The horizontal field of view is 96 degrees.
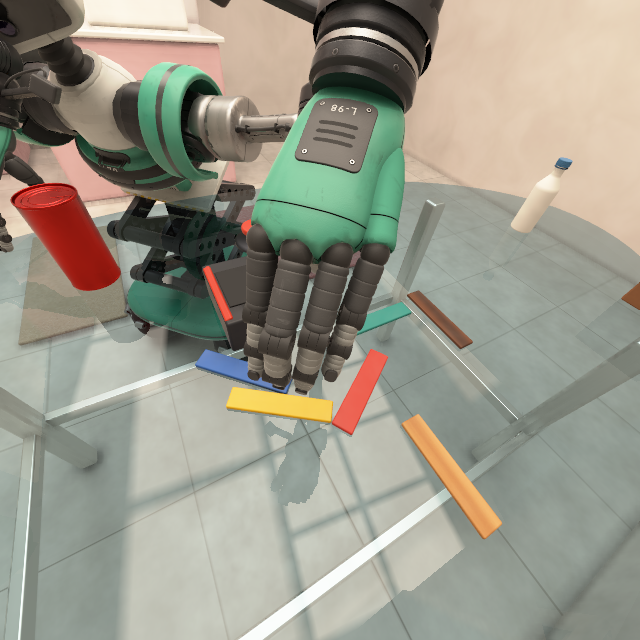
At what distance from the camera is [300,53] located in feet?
9.347

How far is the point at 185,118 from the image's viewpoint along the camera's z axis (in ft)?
1.747

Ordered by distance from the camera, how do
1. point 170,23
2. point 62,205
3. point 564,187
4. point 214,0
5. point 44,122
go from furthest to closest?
point 564,187 → point 170,23 → point 44,122 → point 62,205 → point 214,0

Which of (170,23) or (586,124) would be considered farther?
(586,124)

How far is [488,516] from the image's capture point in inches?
11.65

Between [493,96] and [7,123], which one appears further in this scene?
[493,96]

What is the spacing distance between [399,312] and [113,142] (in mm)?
685

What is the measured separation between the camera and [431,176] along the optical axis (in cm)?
275.9

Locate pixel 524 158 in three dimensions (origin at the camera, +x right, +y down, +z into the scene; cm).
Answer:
(153.6, -121.3, 216.8)

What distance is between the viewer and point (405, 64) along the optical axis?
0.461ft

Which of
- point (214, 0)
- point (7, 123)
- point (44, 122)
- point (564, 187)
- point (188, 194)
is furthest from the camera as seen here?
point (564, 187)

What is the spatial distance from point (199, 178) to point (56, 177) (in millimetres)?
2428

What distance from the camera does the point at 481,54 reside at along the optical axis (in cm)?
220.4

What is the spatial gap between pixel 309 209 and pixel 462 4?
333.2 cm

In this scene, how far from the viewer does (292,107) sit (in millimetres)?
3147

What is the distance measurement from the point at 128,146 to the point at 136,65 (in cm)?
158.2

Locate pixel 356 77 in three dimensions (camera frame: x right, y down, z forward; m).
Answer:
(0.018, -0.119, 0.142)

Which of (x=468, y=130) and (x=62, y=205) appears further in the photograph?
(x=468, y=130)

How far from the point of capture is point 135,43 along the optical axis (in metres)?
1.565

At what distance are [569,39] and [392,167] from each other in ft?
8.998

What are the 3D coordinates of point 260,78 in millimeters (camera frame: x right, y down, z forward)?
(-584, -2372, 2834)

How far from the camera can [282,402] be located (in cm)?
35.9

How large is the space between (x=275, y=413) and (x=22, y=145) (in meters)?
3.302
